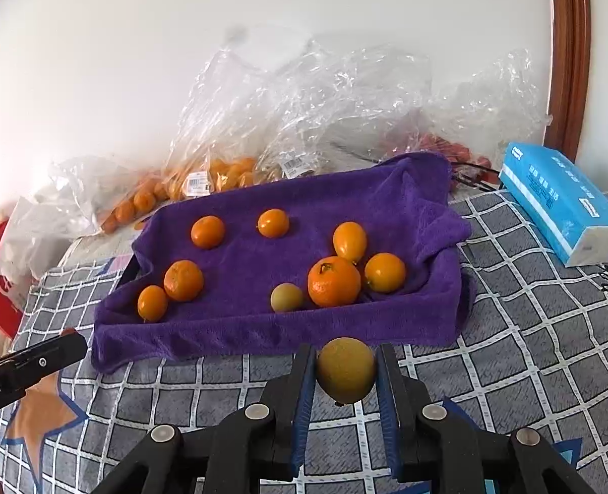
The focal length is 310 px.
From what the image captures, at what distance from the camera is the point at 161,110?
481 mm

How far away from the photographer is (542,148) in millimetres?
276

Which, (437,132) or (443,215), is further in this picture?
(437,132)

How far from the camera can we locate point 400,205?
0.326 meters

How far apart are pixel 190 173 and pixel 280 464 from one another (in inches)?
18.73

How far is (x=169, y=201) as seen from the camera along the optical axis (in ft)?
1.666

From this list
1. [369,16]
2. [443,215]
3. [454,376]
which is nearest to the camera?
[454,376]

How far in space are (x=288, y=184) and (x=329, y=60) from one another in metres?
0.212

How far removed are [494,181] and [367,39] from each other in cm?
29.1

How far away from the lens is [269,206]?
1.260ft

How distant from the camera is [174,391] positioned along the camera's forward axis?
225mm

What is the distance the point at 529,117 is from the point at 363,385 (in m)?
0.463

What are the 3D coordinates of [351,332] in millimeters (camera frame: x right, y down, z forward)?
(34, 62, 218)

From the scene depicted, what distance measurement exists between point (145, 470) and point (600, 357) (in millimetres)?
288

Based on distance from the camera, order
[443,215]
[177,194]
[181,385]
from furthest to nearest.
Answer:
1. [177,194]
2. [443,215]
3. [181,385]

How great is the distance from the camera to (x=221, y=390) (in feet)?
0.725

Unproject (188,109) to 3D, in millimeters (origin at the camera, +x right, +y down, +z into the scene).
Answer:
(-180, -210, 417)

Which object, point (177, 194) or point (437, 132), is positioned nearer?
point (437, 132)

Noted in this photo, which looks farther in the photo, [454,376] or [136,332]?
[136,332]

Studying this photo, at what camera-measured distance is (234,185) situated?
44.1cm

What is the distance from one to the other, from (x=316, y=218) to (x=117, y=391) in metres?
0.281

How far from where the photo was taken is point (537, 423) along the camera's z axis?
0.133m

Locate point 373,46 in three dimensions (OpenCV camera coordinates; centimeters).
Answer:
(9.7, -32.0, 40.7)
